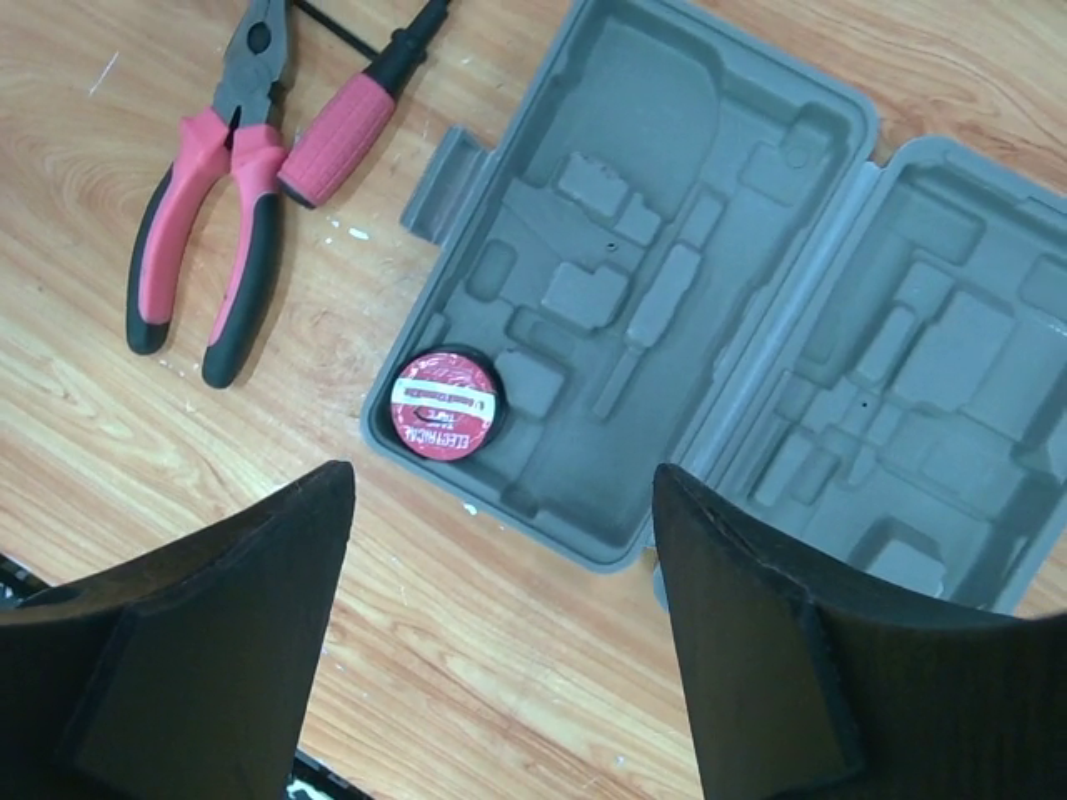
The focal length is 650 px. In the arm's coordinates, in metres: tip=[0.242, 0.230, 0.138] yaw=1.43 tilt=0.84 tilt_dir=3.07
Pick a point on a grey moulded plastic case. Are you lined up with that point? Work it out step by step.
Grey moulded plastic case: at (694, 284)
Going straight down, the gripper lands at: (532, 434)
Error right in the picture ≈ 0.064 m
Error up in the picture ≈ 0.061 m
Picture right, in the arm's axes = (cos(yaw), sin(yaw)) = (cos(1.43), sin(1.43)) = (0.140, 0.990)
Picture up, in the arm's axes = (-sin(yaw), cos(yaw)) = (-0.990, 0.140)
Move = error right × picture right + error up × picture up = 0.064 × (0.140, 0.990) + 0.061 × (-0.990, 0.140) = (-0.051, 0.072) m
Target = tip + move = (0.242, 0.230) + (-0.051, 0.072) = (0.191, 0.302) m
Length of the move = √((-0.051)² + 0.072²) = 0.088 m
Lined up (within 0.02 m)? 0.088 ≥ 0.02, so no
